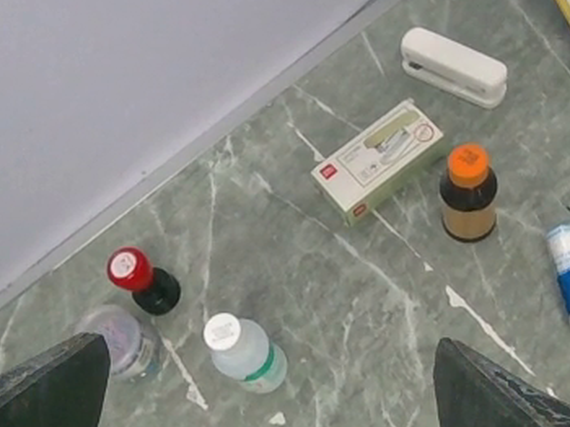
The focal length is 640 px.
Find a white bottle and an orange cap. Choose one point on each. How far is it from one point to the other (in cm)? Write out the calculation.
White bottle: at (243, 352), depth ≈ 47.4 cm
Orange cap: at (468, 162), depth ≈ 46.8 cm
Gap in the image plane ≈ 21.7 cm
Depth gap = 47.4 - 46.8 = 0.6 cm
Distance = sqrt(gap in the image plane^2 + depth gap^2) = sqrt(21.7^2 + 0.6^2) = 21.7 cm
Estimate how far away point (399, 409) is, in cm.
51.0
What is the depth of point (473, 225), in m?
0.520
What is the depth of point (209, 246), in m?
0.611
